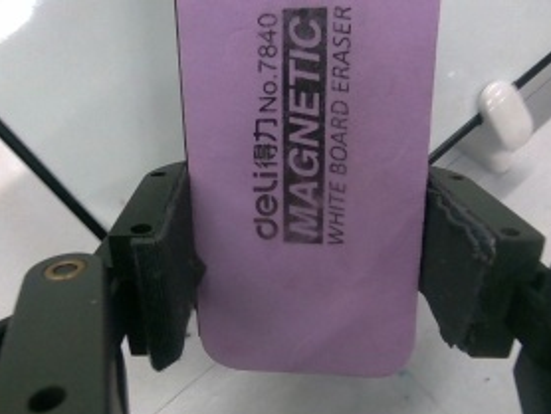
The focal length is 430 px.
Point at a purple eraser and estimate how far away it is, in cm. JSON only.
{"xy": [308, 72], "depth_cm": 9.2}
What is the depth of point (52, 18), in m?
0.097
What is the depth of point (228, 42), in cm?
9.2
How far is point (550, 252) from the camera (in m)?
0.139
